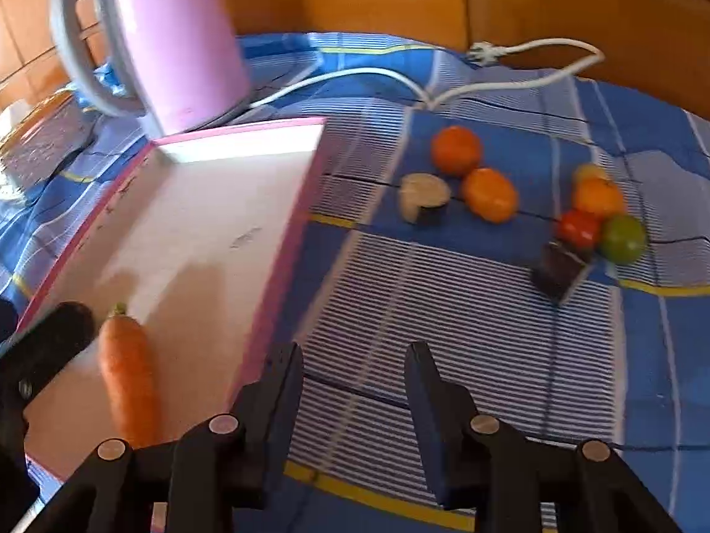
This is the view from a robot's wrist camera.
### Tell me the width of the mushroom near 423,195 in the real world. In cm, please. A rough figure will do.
3 cm

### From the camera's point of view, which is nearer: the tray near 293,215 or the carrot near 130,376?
the carrot

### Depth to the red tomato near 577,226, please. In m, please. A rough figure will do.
0.21 m

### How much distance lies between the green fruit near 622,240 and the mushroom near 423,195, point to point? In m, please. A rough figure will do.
0.14 m

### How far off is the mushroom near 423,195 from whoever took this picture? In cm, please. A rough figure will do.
24 cm

